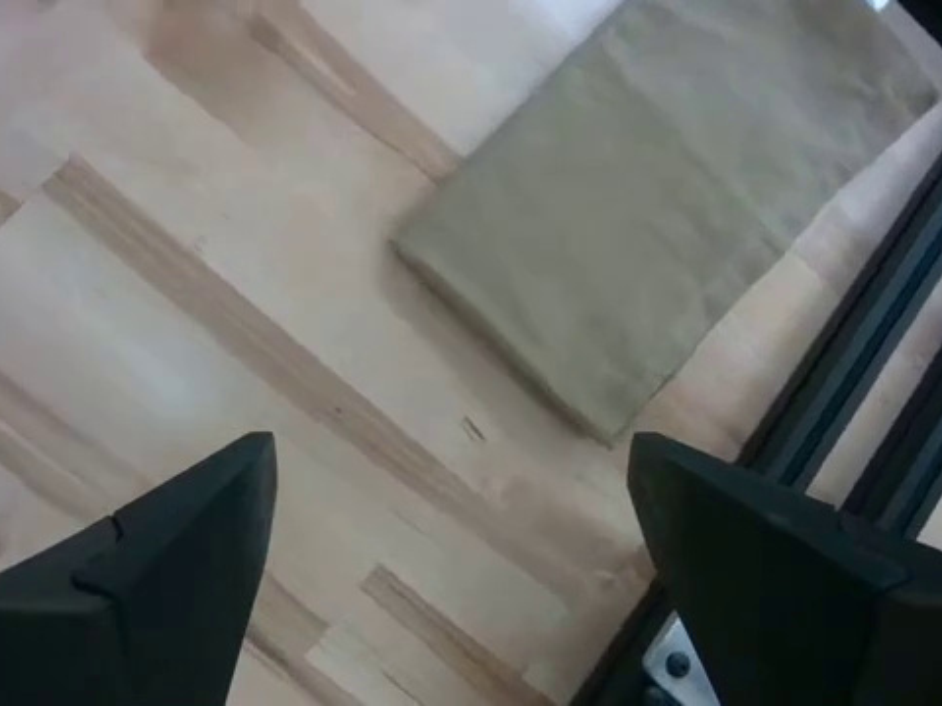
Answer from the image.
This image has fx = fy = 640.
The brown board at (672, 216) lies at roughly 0.27 metres from the camera.
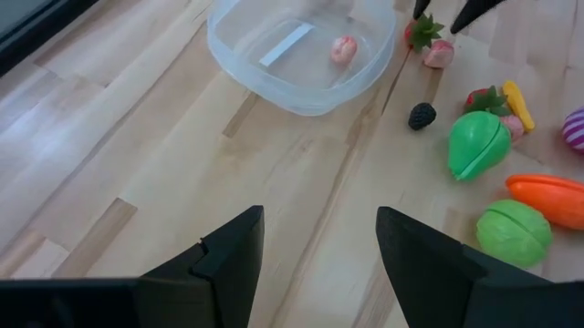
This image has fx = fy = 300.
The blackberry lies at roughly 0.29 metres from the camera.
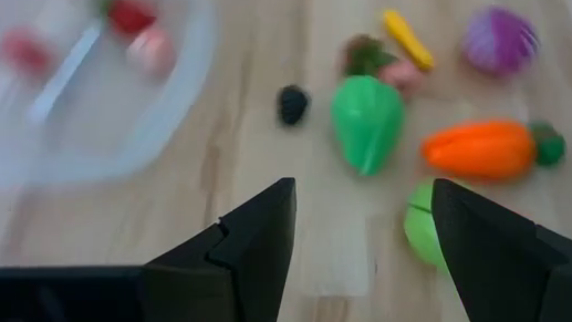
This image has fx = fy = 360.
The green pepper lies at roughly 0.22 metres from the camera.
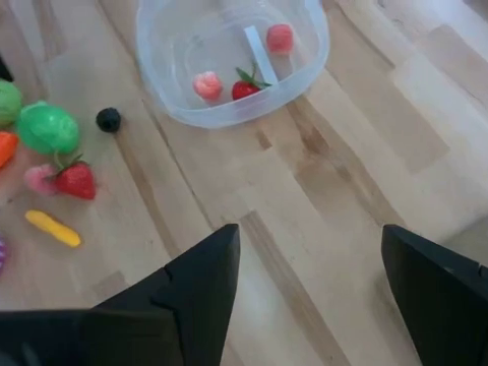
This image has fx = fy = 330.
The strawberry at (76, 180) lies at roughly 0.30 metres from the camera.
